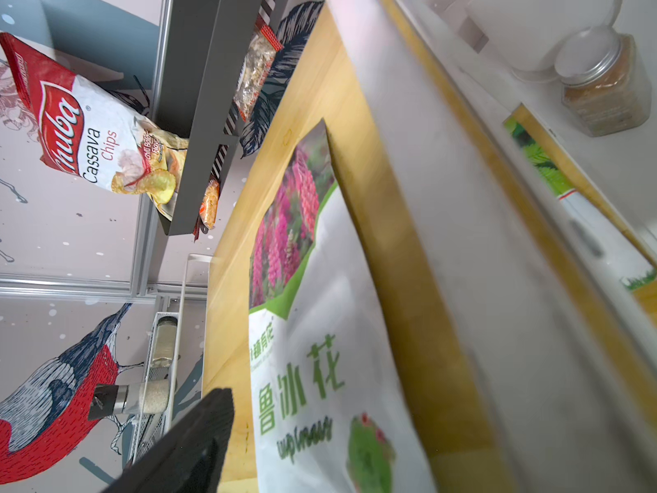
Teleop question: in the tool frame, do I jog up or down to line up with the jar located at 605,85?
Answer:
up
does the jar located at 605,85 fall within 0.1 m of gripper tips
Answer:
nope
